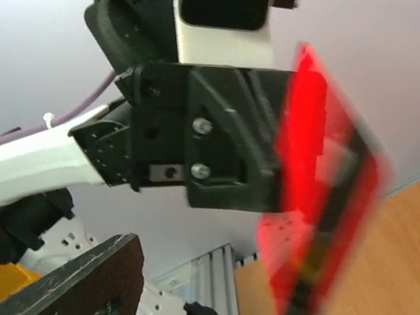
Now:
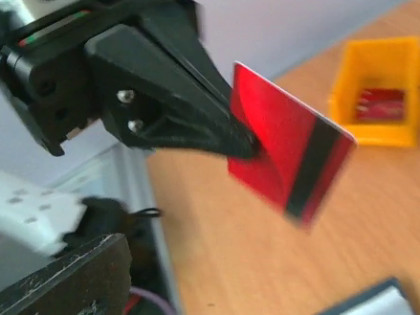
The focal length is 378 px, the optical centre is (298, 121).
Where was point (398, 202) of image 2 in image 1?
out of view
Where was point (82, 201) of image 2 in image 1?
[184, 306]
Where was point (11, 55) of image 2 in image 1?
moved
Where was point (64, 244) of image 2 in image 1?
out of view
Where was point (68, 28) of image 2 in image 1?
moved
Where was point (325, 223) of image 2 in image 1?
out of view
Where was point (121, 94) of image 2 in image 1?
moved
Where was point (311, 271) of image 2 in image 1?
out of view
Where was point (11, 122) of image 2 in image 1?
[132, 221]
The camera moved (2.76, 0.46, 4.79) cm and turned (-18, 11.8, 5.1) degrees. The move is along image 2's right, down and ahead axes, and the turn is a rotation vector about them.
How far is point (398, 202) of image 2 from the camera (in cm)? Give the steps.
In image 1: out of view, so can't triangulate
Depth ≈ 50.1 cm
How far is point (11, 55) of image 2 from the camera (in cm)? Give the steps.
In image 1: it moved, so can't triangulate
Depth ≈ 14.3 cm
